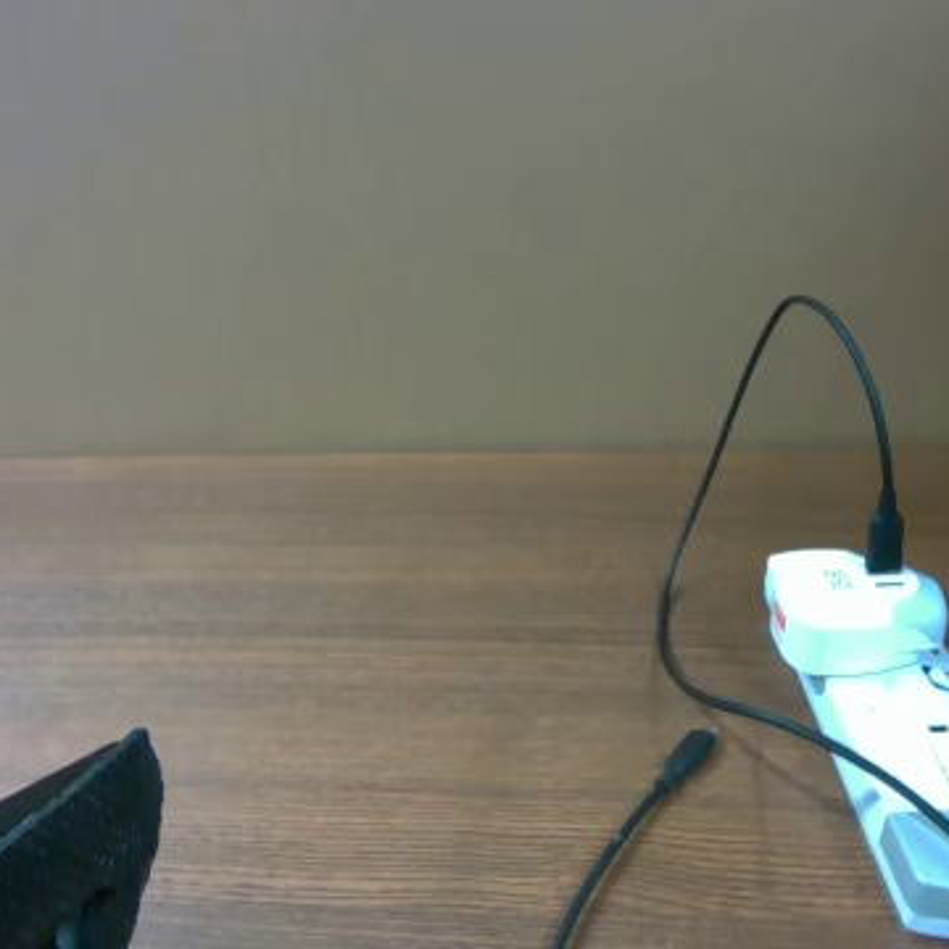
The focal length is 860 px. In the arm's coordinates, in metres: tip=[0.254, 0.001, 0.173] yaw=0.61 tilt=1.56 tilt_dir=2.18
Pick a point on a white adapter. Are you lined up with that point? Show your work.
White adapter: pixel (858, 620)
Spot straight below the gripper: below the picture
Error right in the picture ≈ 0.111 m
Error up in the picture ≈ 0.211 m
Picture right, in the arm's axes = (cos(yaw), sin(yaw)) = (cos(0.61), sin(0.61)) = (0.820, 0.573)
Picture up, in the arm's axes = (-sin(yaw), cos(yaw)) = (-0.573, 0.820)
Move = error right × picture right + error up × picture up = 0.111 × (0.820, 0.573) + 0.211 × (-0.573, 0.820) = (-0.030, 0.237) m
New position = tip + move = (0.254, 0.001) + (-0.030, 0.237) = (0.224, 0.238) m
Distance to move = √((-0.030)² + 0.237²) = 0.239 m
Lined up (within 0.02 m)? 0.239 ≥ 0.02, so no
